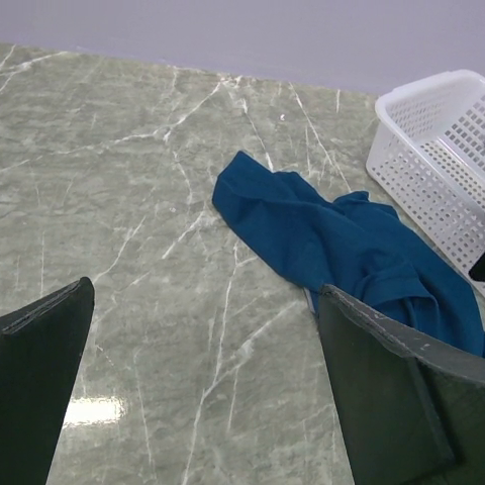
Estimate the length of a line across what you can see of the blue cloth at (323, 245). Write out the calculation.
True size ~ 28.6 cm
Edge pixels: (219, 212), (473, 294)
Apparent size = sqrt((473 - 219)**2 + (294 - 212)**2) = 267 px
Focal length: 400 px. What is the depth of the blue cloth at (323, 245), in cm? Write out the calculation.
Depth = focal length * true size / apparent size = 400 * 28.6 / 267 = 42.8 cm
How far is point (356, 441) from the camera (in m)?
0.108
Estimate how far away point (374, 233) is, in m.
0.446
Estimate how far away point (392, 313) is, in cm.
38.2
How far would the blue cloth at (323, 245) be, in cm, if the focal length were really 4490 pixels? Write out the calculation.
Depth = focal length * true size / apparent size = 4490 * 28.6 / 267 = 481.0 cm
